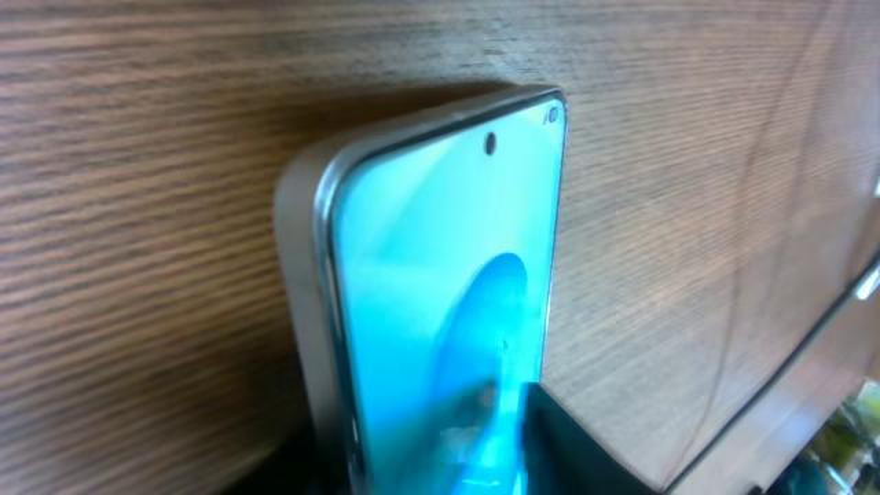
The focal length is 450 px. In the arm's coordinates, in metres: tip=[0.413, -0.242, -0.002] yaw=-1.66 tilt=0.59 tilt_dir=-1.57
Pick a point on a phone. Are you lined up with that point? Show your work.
Phone: pixel (417, 200)
Where the gripper would land: (436, 406)
Gap right in the picture ≈ -0.012 m
Gap up in the picture ≈ 0.051 m
Picture right, in the arm's axes = (cos(yaw), sin(yaw)) = (cos(-1.66), sin(-1.66)) = (-0.089, -0.996)
Picture up, in the arm's axes = (-sin(yaw), cos(yaw)) = (0.996, -0.089)
Move = gap right × picture right + gap up × picture up = -0.012 × (-0.089, -0.996) + 0.051 × (0.996, -0.089) = (0.052, 0.007) m
Goal = tip + move = (0.413, -0.242) + (0.052, 0.007) = (0.465, -0.235) m
Length of the move = √(0.052² + 0.007²) = 0.052 m
Lined up (within 0.02 m)? 0.052 ≥ 0.02, so no
